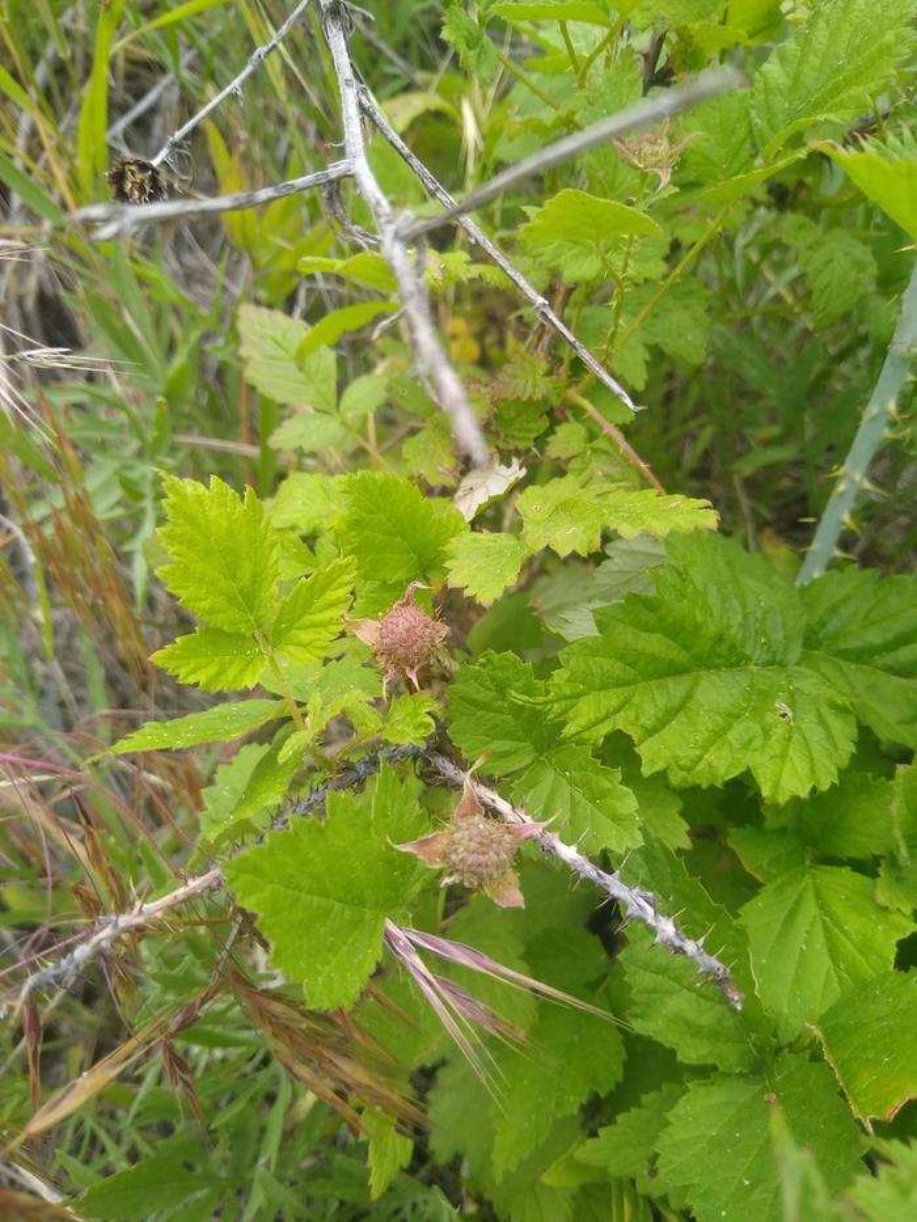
the green leaf at column 710, row 676 real width = 48 mm
the unripe raspberry at column 477, row 850 physical width = 12 mm
the unripe raspberry at column 477, row 850 camera depth = 213 mm
